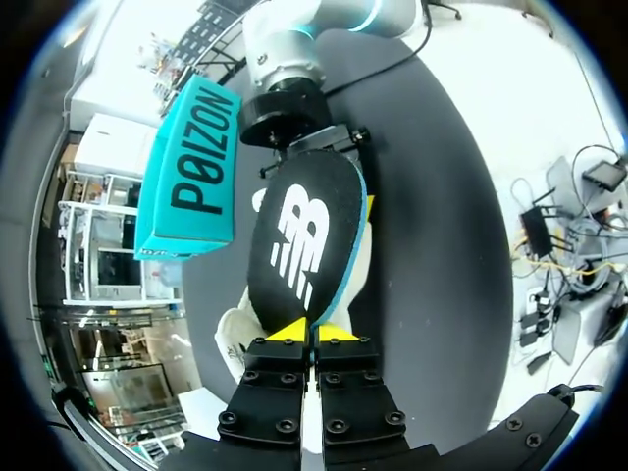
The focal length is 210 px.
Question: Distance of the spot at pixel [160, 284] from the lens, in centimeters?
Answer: Approximately 225.9 centimeters

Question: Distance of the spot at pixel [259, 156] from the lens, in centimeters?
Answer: Approximately 35.0 centimeters

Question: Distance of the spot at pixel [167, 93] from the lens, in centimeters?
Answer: Approximately 187.8 centimeters

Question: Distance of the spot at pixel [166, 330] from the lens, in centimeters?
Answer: Approximately 286.1 centimeters

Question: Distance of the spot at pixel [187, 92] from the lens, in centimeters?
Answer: Approximately 29.3 centimeters

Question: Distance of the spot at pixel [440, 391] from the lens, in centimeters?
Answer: Approximately 15.7 centimeters

